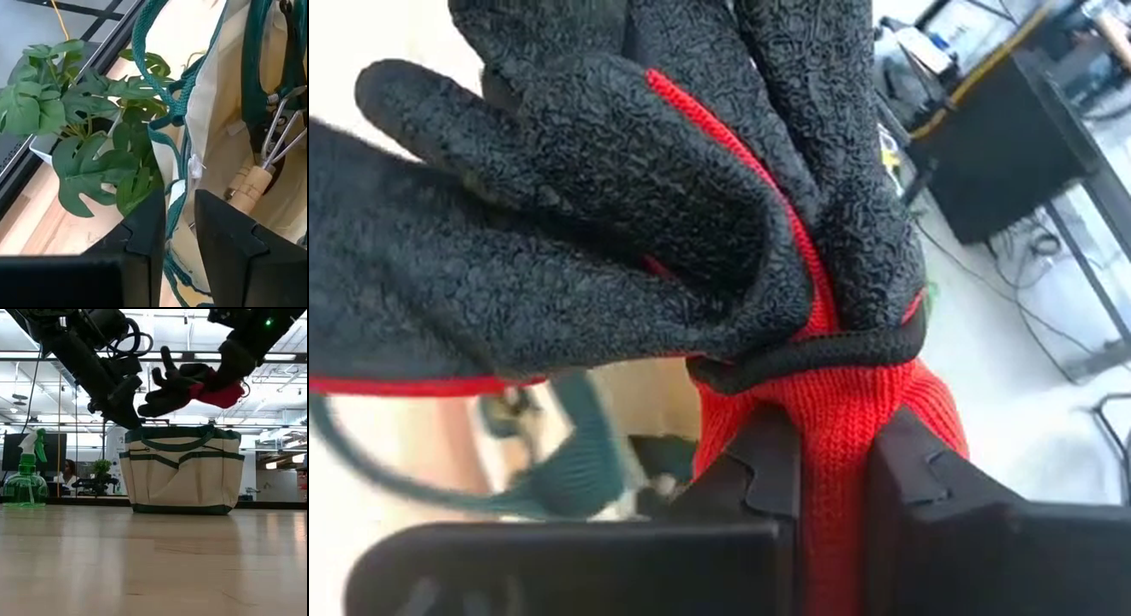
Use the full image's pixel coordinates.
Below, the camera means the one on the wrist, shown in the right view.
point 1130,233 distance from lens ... 214.9 centimeters
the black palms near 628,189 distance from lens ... 8.9 centimeters
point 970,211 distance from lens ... 223.2 centimeters
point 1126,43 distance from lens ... 192.1 centimeters
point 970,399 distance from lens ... 191.0 centimeters
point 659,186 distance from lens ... 8.8 centimeters
